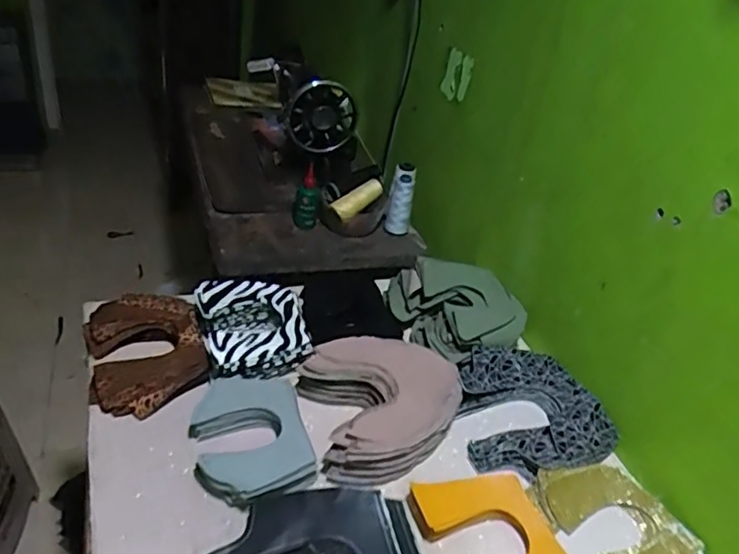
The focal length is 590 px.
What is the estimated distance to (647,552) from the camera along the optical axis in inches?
24.31

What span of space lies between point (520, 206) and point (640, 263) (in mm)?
234

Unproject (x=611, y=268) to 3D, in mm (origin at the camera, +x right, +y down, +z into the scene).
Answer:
(296, -10, 725)

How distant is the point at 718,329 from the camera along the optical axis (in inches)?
23.94

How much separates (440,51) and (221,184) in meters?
0.469

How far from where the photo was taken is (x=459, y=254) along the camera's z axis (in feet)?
3.353

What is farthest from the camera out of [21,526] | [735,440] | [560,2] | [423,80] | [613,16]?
[21,526]

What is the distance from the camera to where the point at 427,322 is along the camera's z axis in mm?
829

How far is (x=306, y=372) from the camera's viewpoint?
2.391 feet

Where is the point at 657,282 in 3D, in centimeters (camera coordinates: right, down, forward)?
(32.4, 0.6, 66.5)

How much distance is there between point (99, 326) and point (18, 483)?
75.4 centimetres

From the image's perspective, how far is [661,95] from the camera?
2.083 ft

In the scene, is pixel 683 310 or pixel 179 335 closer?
pixel 683 310

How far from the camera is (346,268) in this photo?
3.330ft

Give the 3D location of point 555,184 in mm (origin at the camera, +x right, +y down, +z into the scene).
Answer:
(254, -127, 806)

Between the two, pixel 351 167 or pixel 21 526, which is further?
pixel 21 526

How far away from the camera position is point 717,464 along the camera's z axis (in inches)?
24.32

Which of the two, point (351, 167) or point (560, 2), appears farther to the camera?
point (351, 167)

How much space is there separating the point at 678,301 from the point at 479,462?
0.936 ft

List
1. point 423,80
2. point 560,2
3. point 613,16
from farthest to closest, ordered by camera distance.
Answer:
1. point 423,80
2. point 560,2
3. point 613,16

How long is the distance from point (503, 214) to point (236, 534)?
1.938 ft

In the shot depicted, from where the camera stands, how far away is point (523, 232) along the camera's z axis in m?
0.883

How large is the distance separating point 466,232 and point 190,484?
0.603 metres
